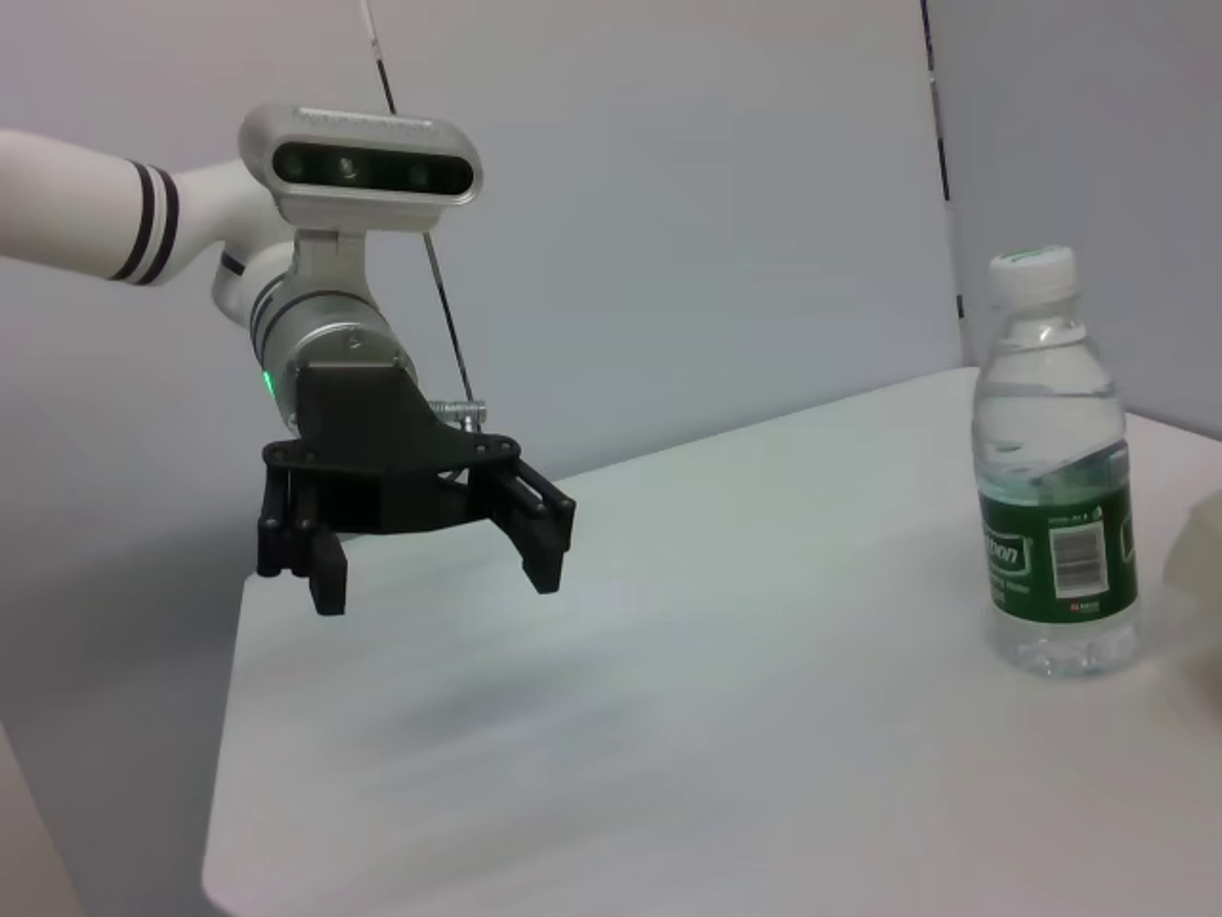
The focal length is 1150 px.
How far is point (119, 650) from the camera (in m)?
0.855
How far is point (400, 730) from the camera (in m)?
0.568
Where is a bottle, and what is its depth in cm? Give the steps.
Location: (1051, 447)
Edges: (1034, 250), (1069, 675)
Size in pixels = √((1069 - 1034)² + (675 - 250)²) = 426 px
Actual size ≈ 17.7 cm
Distance from the camera = focal length × actual size / size in pixels = 1150 × 17.7 / 426 = 47.8 cm
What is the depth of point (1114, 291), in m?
0.759
